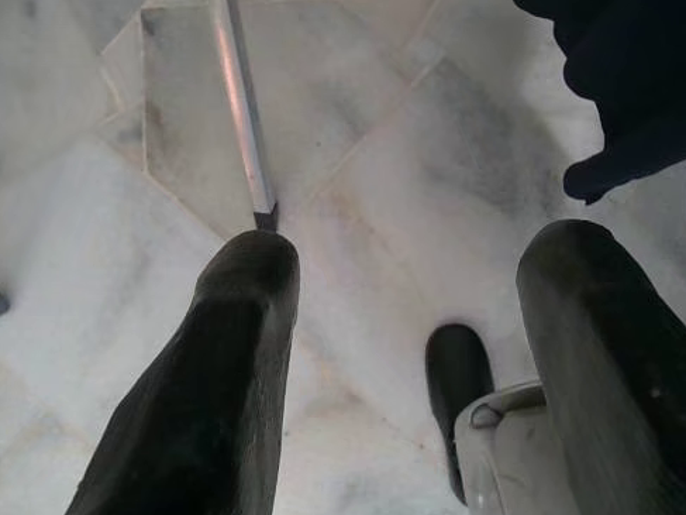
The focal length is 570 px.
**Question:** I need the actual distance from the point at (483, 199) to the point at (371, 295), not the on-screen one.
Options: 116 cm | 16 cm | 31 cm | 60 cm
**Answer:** 16 cm

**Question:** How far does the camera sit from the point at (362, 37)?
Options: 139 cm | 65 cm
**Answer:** 65 cm

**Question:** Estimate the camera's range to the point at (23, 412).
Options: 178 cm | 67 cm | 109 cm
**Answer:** 67 cm

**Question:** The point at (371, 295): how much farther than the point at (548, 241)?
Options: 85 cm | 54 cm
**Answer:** 54 cm

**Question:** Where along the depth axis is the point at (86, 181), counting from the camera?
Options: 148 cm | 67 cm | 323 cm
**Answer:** 67 cm

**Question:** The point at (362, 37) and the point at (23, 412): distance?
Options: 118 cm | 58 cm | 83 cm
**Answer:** 58 cm

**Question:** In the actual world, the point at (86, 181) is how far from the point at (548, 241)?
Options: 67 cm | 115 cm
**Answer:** 67 cm

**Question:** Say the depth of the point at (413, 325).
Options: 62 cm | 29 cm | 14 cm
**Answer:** 62 cm

